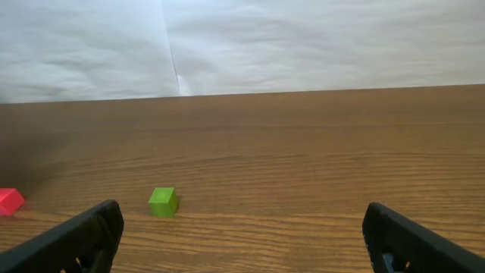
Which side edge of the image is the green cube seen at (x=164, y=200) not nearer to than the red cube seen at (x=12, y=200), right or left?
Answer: left
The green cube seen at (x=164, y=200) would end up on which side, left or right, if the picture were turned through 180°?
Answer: right
